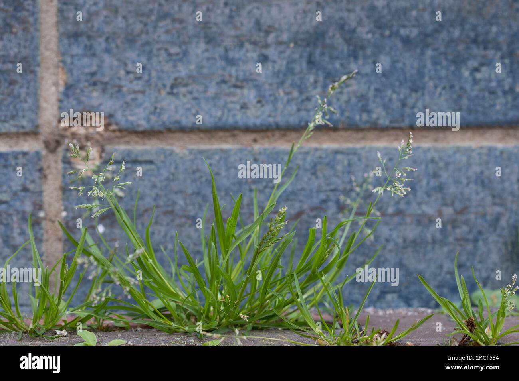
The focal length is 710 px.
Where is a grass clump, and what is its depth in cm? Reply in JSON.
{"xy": [232, 258], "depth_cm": 30.5}
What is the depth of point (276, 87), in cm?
38.3
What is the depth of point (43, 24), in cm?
37.9
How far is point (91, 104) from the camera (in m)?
0.380
